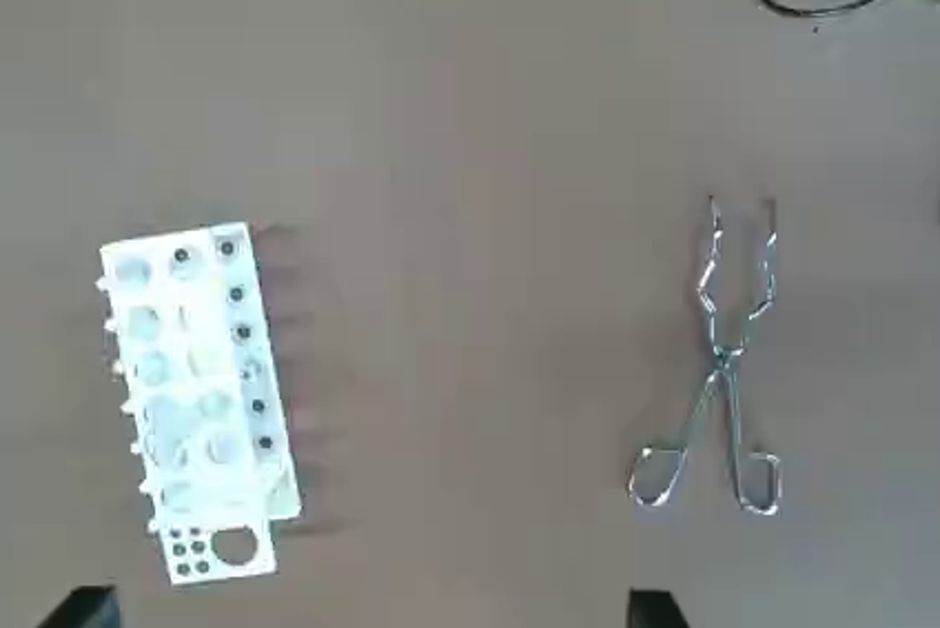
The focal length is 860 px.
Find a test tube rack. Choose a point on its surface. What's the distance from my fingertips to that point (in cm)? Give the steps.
Where the fingertips would meet: pixel (379, 602), depth ≈ 15.6 cm
Test tube rack: pixel (202, 407), depth ≈ 53.9 cm
Ahead = object depth - fingertip depth = 53.9 - 15.6 = 38.3 cm
Right of the fingertips ≈ -13.1 cm
Down from the fingertips ≈ 0.2 cm
Distance = √(ahead² + right² + down²) = √(38.3² + (-13.1)² + 0.2²) = 40.5 cm
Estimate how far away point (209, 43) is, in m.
0.589
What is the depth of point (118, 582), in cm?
66.3
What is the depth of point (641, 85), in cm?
58.3
